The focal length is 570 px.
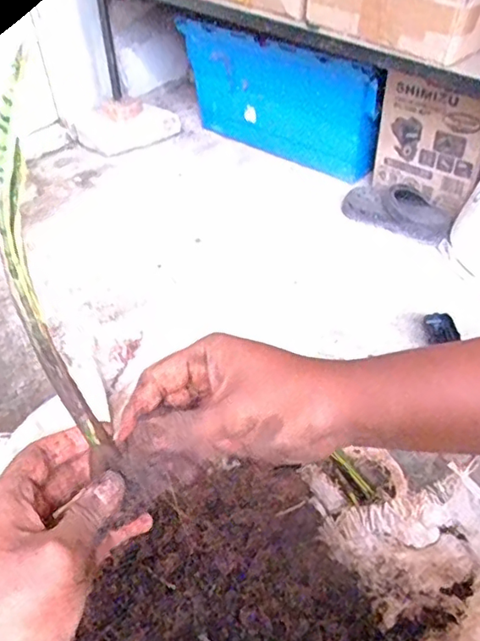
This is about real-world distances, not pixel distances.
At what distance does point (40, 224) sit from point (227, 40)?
24.06 inches

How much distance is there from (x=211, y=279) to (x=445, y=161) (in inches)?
20.93

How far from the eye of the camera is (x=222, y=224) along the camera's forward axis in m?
1.292

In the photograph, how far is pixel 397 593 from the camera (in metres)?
0.705

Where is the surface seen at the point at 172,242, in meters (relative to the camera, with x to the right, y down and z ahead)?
(-0.150, -0.172, 1.250)

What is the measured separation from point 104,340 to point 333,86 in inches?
29.34

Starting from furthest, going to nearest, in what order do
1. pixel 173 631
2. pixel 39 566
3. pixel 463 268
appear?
pixel 463 268, pixel 173 631, pixel 39 566

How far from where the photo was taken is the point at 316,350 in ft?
3.341

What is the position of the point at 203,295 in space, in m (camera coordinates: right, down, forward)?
(-0.072, -0.049, 1.125)

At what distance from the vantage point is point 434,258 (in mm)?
1139

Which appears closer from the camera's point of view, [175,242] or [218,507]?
[218,507]

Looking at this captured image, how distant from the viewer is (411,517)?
29.97 inches

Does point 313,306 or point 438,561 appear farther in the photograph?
point 313,306

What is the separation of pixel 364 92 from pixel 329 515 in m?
0.880

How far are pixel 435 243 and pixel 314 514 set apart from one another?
0.640 m

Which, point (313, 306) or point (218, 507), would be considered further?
point (313, 306)

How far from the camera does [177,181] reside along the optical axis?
1422 mm

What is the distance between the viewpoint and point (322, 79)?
4.084 ft

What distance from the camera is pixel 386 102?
117.3 cm

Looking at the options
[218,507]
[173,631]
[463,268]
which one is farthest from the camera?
[463,268]

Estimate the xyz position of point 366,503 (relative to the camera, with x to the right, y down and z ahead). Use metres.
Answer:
(0.174, 0.250, 0.778)

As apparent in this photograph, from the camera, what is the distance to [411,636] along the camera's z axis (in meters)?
0.675

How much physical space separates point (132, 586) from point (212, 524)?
12.5 cm
